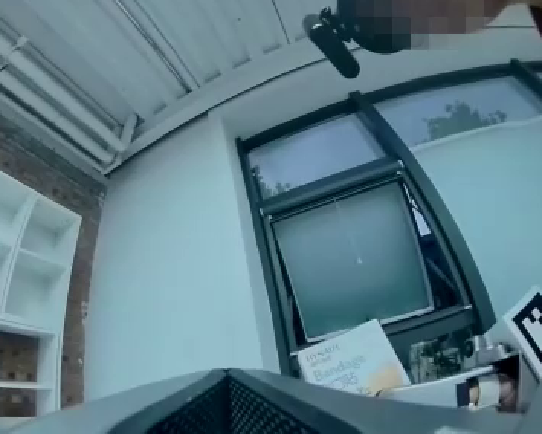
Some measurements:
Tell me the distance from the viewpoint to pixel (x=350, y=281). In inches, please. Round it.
49 inches

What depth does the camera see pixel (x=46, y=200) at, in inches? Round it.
33 inches

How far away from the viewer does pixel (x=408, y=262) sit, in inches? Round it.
48 inches

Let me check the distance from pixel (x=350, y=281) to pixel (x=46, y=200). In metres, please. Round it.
1.69 metres

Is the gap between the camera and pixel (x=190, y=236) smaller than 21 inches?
no

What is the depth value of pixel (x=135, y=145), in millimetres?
1665 millimetres

